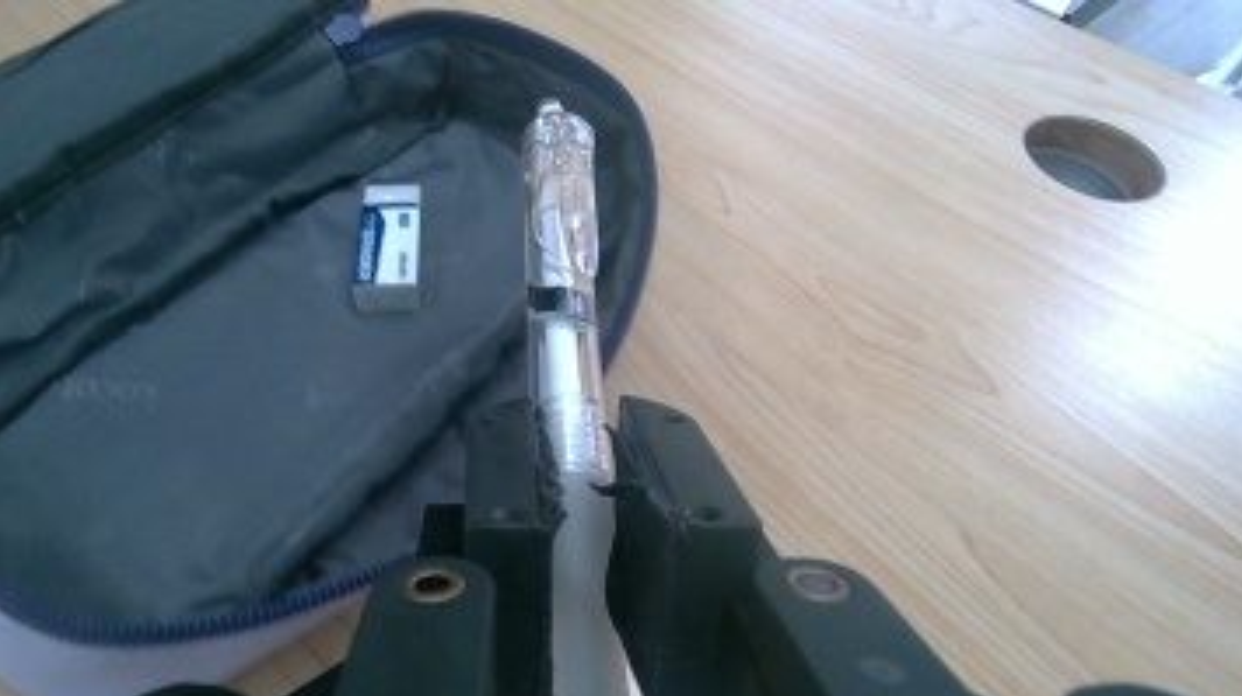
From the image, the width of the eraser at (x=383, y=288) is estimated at 17 millimetres.
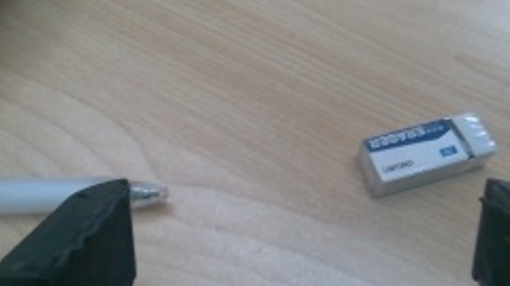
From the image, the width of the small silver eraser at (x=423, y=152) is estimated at 20 millimetres.
